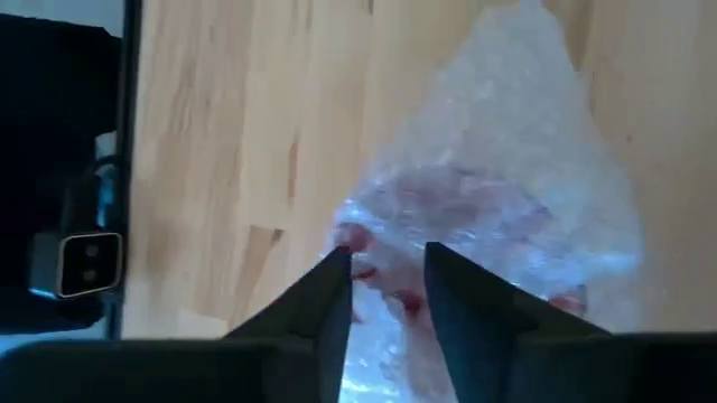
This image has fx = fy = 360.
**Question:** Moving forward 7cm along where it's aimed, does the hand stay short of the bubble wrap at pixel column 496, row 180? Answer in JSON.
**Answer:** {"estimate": true}

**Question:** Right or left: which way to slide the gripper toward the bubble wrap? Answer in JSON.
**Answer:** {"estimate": "right"}

